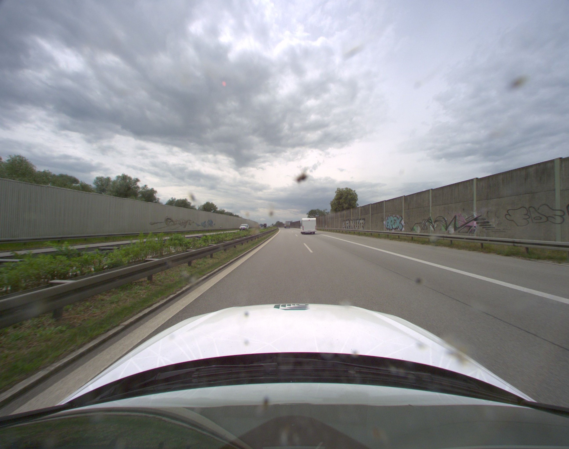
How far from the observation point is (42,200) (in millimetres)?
16414

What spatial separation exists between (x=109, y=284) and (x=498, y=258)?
40.5 feet

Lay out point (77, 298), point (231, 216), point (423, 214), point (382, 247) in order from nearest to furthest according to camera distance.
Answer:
point (77, 298), point (382, 247), point (423, 214), point (231, 216)

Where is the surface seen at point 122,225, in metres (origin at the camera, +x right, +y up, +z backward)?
(-18.82, -0.21, -24.19)

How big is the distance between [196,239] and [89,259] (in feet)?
18.7

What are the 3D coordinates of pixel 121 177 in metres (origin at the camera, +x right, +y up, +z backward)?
(-47.37, 12.81, -60.40)

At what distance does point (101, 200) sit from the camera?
70.6 ft

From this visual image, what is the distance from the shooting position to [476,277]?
5685mm

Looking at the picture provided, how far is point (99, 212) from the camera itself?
2122 cm

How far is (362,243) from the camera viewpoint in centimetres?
1632

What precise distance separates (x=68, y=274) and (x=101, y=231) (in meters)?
23.2

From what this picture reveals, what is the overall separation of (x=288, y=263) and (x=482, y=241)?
32.5 ft

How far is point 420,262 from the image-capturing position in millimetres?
8099

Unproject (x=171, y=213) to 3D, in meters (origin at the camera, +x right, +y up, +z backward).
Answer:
(-18.60, 1.56, -33.84)

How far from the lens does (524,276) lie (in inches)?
226

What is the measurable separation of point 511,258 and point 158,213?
116 ft

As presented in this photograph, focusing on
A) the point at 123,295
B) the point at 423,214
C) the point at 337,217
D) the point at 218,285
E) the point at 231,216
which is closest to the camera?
the point at 123,295

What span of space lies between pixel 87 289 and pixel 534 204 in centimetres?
1674

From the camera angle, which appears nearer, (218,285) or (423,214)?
(218,285)

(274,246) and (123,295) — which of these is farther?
(274,246)

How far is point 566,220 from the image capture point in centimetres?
920

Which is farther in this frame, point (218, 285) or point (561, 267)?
point (561, 267)

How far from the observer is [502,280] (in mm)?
5369
